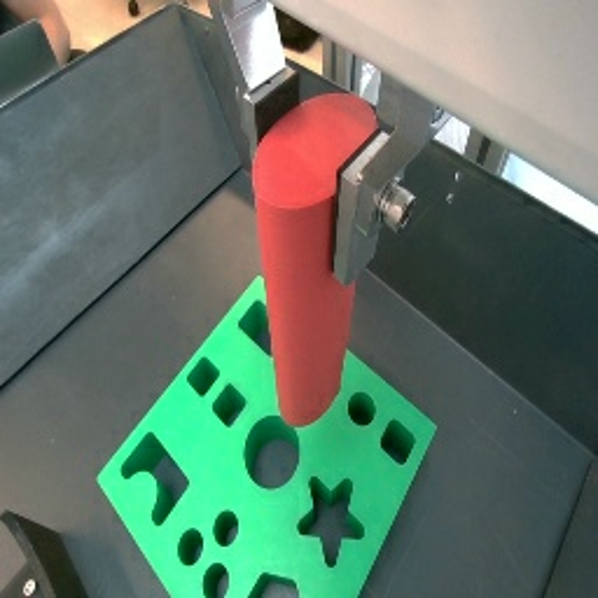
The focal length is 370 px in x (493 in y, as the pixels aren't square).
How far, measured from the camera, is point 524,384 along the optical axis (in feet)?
1.293

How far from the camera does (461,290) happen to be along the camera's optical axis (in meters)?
0.405

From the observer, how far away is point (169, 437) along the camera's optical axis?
353 mm

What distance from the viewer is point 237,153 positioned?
593 mm

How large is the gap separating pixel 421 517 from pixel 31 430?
0.434 meters

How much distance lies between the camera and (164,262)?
1.700 ft

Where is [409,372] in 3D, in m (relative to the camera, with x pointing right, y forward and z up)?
(0.136, 0.422, -0.064)

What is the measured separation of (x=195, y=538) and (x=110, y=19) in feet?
7.920

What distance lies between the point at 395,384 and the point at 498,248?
15.2 centimetres

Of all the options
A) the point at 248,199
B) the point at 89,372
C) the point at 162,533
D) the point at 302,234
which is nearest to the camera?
the point at 302,234

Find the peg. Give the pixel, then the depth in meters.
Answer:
(311, 281), 0.138 meters

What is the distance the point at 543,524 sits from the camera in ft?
1.131

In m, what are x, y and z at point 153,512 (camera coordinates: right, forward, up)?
(-0.125, 0.326, -0.145)

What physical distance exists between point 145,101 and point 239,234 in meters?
0.193

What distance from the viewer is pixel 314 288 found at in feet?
0.460

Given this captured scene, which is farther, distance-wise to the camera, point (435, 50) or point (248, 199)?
point (248, 199)

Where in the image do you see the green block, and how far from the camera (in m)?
[174, 444], 0.349 m

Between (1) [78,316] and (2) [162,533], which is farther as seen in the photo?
(1) [78,316]

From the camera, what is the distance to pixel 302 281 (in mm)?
137
